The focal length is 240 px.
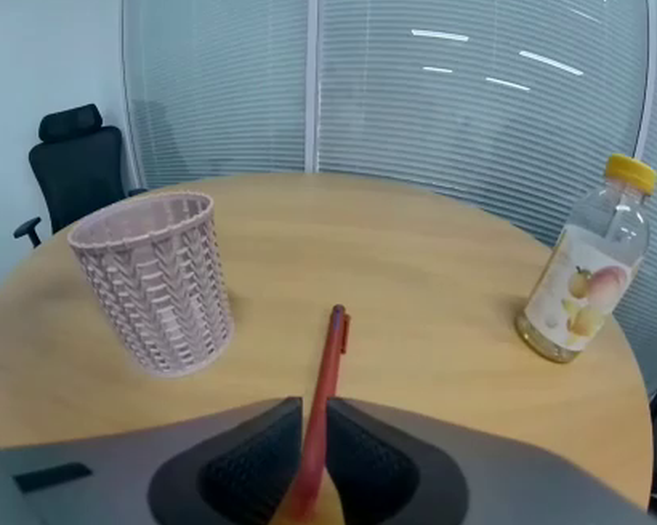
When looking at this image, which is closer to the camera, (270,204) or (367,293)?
(367,293)

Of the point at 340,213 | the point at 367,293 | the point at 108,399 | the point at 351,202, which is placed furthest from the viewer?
the point at 351,202

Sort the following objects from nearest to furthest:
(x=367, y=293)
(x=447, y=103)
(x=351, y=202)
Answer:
(x=367, y=293) < (x=351, y=202) < (x=447, y=103)

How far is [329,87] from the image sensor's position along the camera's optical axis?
2.385 feet

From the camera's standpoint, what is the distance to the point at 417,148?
2.417 feet

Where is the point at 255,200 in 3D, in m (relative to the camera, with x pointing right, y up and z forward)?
(-0.151, 0.131, 0.486)

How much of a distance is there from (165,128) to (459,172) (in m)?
1.302

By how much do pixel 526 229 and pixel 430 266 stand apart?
0.721m

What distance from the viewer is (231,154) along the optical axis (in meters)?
0.946

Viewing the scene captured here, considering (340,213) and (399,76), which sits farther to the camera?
(399,76)

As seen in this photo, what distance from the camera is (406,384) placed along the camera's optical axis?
0.151 m

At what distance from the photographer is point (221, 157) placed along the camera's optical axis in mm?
965

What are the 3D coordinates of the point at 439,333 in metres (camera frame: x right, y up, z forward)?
(0.096, -0.060, 0.195)

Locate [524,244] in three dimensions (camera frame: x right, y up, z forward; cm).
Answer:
(38.0, 4.0, 40.5)

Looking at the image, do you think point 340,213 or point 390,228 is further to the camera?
point 340,213

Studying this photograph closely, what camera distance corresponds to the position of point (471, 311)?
0.730 ft

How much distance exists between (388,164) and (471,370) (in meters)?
0.758

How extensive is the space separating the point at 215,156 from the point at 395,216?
0.906 meters

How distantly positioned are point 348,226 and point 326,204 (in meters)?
0.125

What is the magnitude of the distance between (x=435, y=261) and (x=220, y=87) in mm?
1046

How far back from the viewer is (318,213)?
42.8 cm

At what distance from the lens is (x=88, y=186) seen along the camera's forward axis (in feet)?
3.007

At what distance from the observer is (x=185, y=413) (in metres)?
0.115
